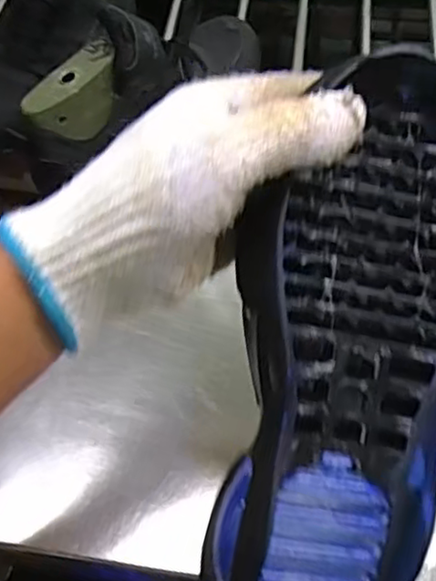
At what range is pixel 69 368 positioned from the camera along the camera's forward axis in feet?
1.493

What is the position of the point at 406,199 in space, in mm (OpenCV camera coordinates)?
(85, -42, 305)

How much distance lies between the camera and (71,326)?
26.6 cm

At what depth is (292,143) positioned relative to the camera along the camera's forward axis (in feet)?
0.841

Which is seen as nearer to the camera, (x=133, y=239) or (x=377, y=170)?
(x=133, y=239)

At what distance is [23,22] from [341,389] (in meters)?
0.454

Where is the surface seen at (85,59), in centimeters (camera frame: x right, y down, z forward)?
(-10.8, -18.9, 52.2)

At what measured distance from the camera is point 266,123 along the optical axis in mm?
254

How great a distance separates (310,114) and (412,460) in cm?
16.8

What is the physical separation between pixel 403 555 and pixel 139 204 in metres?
0.204

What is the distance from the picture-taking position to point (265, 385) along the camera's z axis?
302 millimetres

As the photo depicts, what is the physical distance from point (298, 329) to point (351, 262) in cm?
4.0

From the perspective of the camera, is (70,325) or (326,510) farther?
(326,510)

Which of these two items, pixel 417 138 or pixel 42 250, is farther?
pixel 417 138

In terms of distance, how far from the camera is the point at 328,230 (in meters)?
0.304

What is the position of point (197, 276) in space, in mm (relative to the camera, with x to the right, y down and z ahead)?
(-10, -6, 300)

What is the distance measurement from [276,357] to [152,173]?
0.103 meters

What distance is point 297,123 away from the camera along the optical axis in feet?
0.841

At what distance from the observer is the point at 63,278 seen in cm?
25.5

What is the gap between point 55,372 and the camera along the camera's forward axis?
450mm

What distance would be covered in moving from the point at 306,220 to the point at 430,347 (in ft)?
0.275
